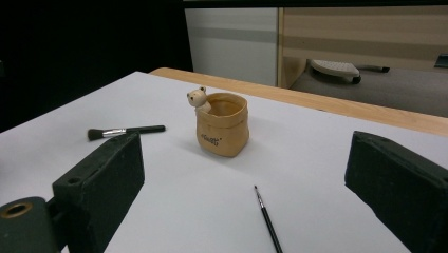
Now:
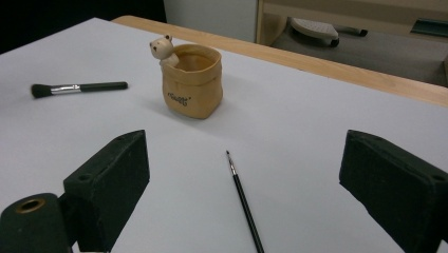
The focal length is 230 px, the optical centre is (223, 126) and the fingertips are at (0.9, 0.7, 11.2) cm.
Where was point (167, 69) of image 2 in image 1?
[201, 114]
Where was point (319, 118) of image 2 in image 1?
[341, 155]
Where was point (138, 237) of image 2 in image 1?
out of view
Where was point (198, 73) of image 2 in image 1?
[228, 117]
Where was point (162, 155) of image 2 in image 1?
[196, 190]
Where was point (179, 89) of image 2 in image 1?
[211, 131]
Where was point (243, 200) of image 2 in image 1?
[271, 231]
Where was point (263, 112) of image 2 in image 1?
[287, 150]
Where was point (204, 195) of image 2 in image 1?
[235, 226]
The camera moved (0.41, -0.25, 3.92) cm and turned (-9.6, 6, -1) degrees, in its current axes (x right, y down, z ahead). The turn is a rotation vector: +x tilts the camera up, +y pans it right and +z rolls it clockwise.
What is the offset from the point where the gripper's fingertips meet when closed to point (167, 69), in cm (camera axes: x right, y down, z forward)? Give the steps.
Match in image 1: (201, 114)
Lens distortion: small
Without the rotation = (201, 114) rotated by (9.6, -6, 1) degrees = (176, 73)
Disparity in x = 176 − 167 = 9 px, too small to triangulate
Depth ≈ 27.8 cm
Right of the camera = (x − centre x) × depth / focal length = (167 − 223) × 27.8 / 230 = -6.8 cm
Down from the camera = (y − centre y) × depth / focal length = (69 − 126) × 27.8 / 230 = -6.9 cm
Offset = (right, down, depth) − fingertips = (-6.8, -6.9, 27.8) − (0.9, 0.7, 11.2) = (-7.7, -7.6, 16.6) cm
Between the fingers? no
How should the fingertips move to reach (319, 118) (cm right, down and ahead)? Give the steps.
Match in image 1: (341, 155)
Lens distortion: small
Without the rotation = (341, 155) rotated by (9.6, -6, 1) degrees = (311, 118)
Disparity in x = 311 − 319 = -8 px, too small to triangulate
Depth ≈ 31.6 cm
Right of the camera = (x − centre x) × depth / focal length = (319 − 223) × 31.6 / 230 = 13.2 cm
Down from the camera = (y − centre y) × depth / focal length = (118 − 126) × 31.6 / 230 = -1.1 cm
Offset = (right, down, depth) − fingertips = (13.2, -1.1, 31.6) − (0.9, 0.7, 11.2) = (12.3, -1.8, 20.4) cm
Between the fingers? no
